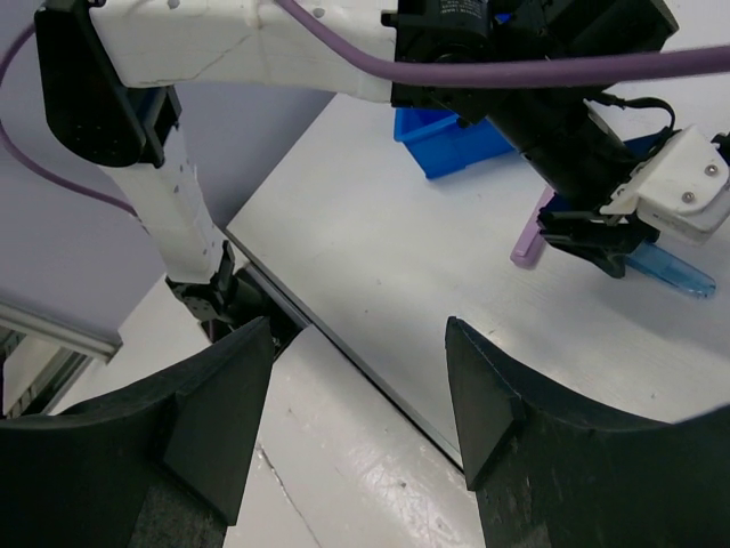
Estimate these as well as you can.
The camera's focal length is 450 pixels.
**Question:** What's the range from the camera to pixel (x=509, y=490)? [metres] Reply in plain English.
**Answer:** 0.078 metres from the camera.

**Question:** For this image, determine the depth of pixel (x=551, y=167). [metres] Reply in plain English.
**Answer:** Pixel (x=551, y=167) sits about 0.318 metres away.

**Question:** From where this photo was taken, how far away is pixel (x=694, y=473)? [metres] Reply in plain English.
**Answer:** 0.037 metres.

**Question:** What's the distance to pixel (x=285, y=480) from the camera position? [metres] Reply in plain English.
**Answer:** Approximately 0.485 metres.

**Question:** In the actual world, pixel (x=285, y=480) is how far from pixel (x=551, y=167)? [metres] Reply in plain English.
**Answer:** 0.411 metres

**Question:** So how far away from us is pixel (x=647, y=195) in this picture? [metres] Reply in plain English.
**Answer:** 0.265 metres from the camera.

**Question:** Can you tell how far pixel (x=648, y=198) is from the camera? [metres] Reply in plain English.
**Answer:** Somewhere near 0.265 metres.

